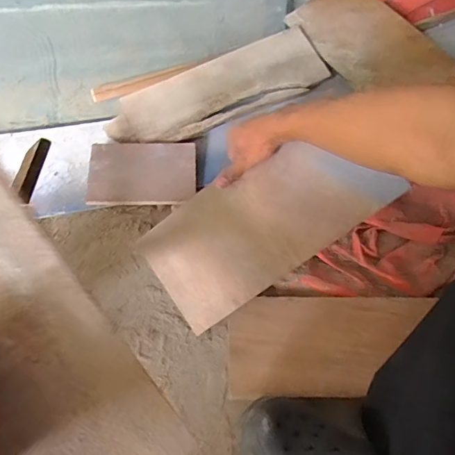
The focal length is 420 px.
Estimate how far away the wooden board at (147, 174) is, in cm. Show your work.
Edge pixels: (88, 174), (196, 174)
Physical size ≈ 20.3 cm
Size in the image = 196 - 88 = 108 px
Depth = focal length * physical size / size in the image = 420 * 20.3 / 108 = 78.9 cm
